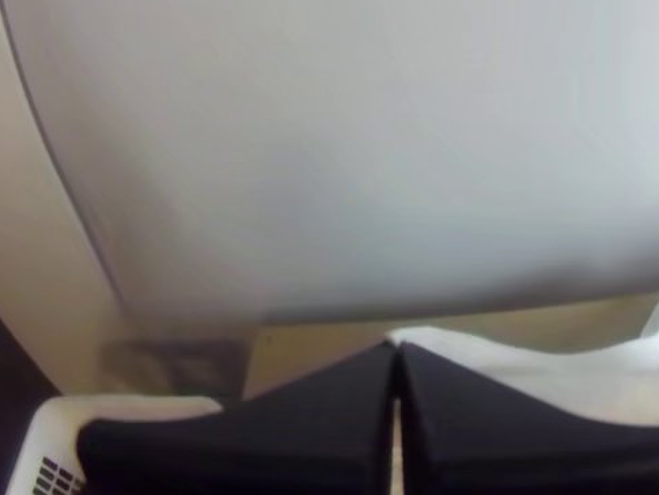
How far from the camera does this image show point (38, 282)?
1.00m

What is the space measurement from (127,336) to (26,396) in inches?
21.27

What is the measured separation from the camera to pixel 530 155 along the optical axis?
64.3 cm

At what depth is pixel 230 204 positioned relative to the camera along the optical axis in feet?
2.51

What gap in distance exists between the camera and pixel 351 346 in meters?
0.69

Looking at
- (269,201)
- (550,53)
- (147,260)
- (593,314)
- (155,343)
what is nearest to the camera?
(550,53)

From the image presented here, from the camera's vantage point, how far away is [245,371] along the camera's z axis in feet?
3.43

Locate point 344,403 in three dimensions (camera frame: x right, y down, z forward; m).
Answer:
(0.002, 0.022, 0.064)

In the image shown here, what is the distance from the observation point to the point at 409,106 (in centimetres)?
62.5

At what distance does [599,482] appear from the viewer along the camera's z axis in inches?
1.42

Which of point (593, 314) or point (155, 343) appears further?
point (155, 343)

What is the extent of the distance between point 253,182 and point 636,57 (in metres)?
0.61

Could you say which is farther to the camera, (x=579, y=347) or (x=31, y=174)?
(x=31, y=174)

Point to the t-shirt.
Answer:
(618, 382)

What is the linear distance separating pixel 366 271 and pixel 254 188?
23.9 centimetres

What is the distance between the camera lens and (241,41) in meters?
0.60

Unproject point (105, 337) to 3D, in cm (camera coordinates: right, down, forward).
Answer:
(-57.2, 22.7, 107.7)

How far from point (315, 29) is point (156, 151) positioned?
32.9 cm
